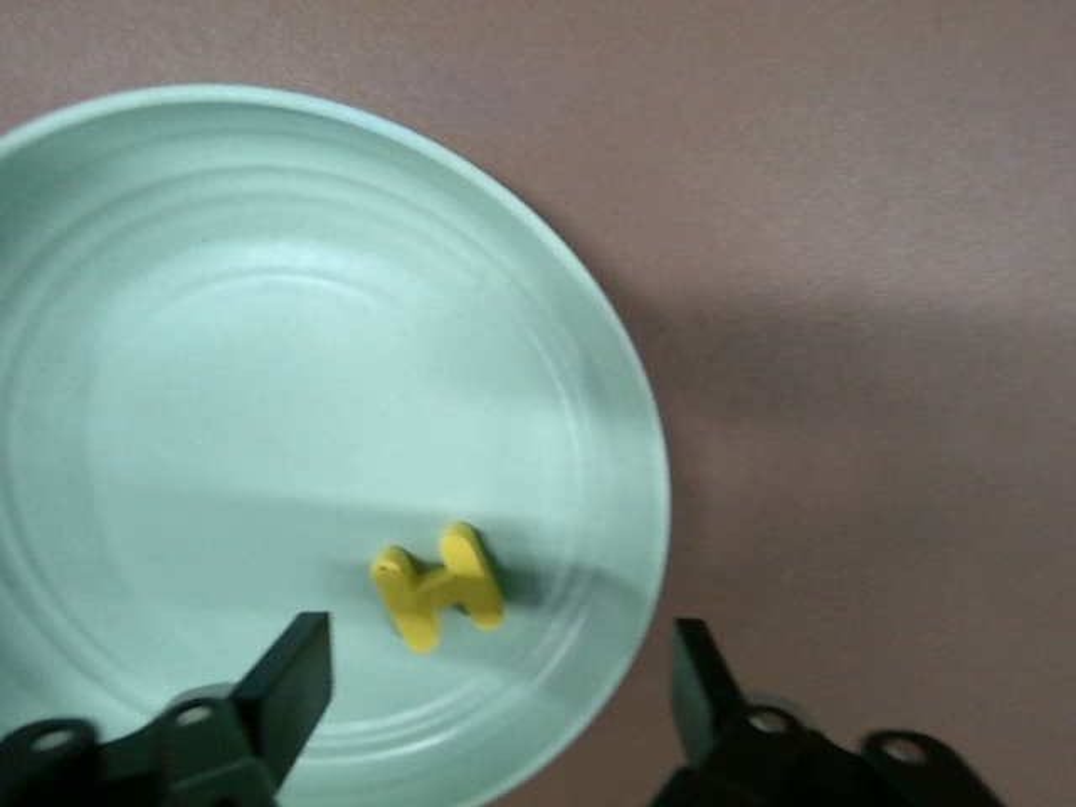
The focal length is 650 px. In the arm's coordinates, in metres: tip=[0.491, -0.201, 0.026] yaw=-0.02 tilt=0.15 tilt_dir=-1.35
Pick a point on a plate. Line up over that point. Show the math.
Plate: pixel (296, 345)
Going straight down, the gripper lands at: (504, 613)
Error right in the image ≈ -0.053 m
Error up in the image ≈ 0.077 m
Image right, in the arm's axes = (cos(yaw), sin(yaw)) = (cos(-0.02), sin(-0.02)) = (1.000, -0.020)
Image up, in the arm's axes = (-sin(yaw), cos(yaw)) = (0.020, 1.000)
Move = error right · image right + error up · image up = -0.053 · (1.000, -0.020) + 0.077 · (0.020, 1.000) = (-0.051, 0.078) m
Target = tip + move = (0.491, -0.201) + (-0.051, 0.078) = (0.440, -0.123) m
Length of the move = √((-0.051)² + 0.078²) = 0.093 m
Lined up already (within 0.02 m)? 0.093 ≥ 0.02, so no
